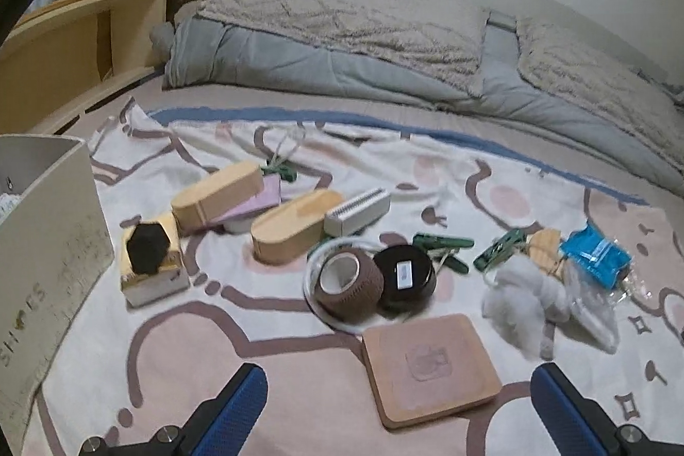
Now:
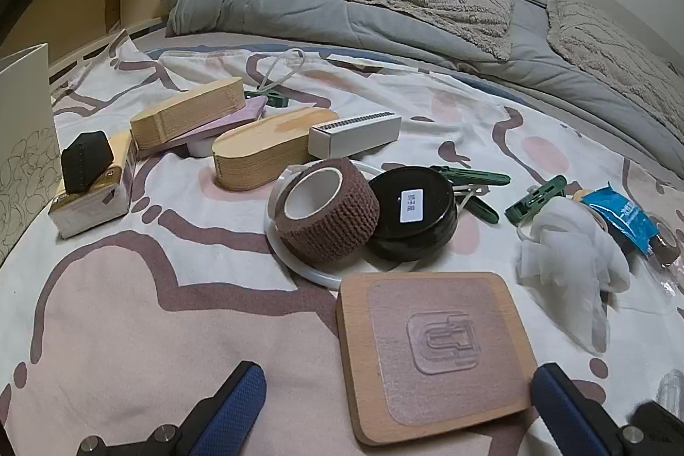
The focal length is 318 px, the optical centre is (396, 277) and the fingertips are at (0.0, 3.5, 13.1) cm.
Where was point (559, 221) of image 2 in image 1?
[512, 277]
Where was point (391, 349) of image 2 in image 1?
[398, 369]
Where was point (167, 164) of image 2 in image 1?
[211, 242]
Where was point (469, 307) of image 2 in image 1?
[445, 339]
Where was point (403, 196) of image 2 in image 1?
[398, 267]
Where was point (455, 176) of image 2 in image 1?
[434, 243]
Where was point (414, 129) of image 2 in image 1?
[401, 198]
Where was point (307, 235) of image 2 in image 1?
[340, 304]
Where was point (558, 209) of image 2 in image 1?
[512, 267]
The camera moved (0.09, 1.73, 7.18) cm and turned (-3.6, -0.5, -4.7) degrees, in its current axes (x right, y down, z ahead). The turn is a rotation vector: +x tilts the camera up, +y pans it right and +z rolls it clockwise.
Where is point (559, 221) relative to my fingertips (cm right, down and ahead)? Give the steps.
Same point in image 1: (512, 277)
Lens distortion: too large to triangulate
Depth by eye: about 14.3 cm
Right of the camera: about 8.2 cm
Down from the camera: about -2.8 cm
From the fingertips = (right, down, depth) - fingertips = (8.2, -2.8, 14.3) - (0.0, 3.5, 13.1) = (8.2, -6.3, 1.2) cm
Between the fingers? no
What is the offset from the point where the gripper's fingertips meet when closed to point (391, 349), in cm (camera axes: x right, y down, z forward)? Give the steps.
Same point in image 1: (398, 369)
Lens distortion: small
Without the rotation = (398, 369) rotated by (3.6, 0.5, 4.7) degrees = (394, 348)
Disparity in x = 394 - 391 = 3 px, too small to triangulate
Depth by eye: about 10.3 cm
Right of the camera = (x - centre x) * depth / focal length = (391 - 396) * 10.3 / 318 = -0.2 cm
Down from the camera = (y - centre y) * depth / focal length = (349 - 277) * 10.3 / 318 = 2.3 cm
From the fingertips = (right, down, depth) - fingertips = (-0.2, 2.3, 10.3) - (0.0, 3.5, 13.1) = (-0.2, -1.2, -2.8) cm
Between the fingers? maybe
